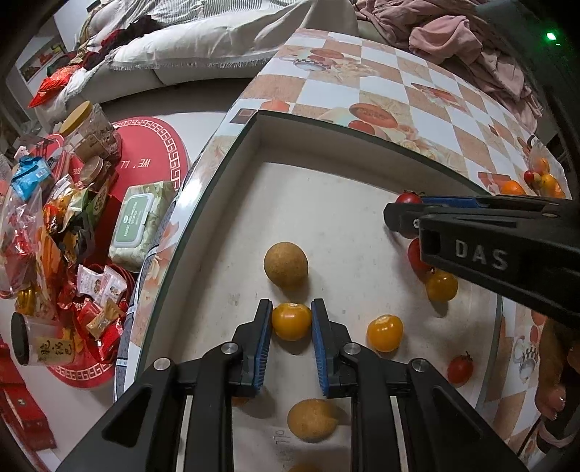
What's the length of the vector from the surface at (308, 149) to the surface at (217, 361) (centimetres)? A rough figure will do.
16cm
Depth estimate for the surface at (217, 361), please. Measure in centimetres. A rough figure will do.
7cm
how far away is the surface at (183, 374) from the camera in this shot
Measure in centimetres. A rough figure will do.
6cm
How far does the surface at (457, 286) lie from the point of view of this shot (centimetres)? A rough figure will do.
12cm
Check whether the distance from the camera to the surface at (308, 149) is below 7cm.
no
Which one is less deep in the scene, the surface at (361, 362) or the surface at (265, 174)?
the surface at (361, 362)
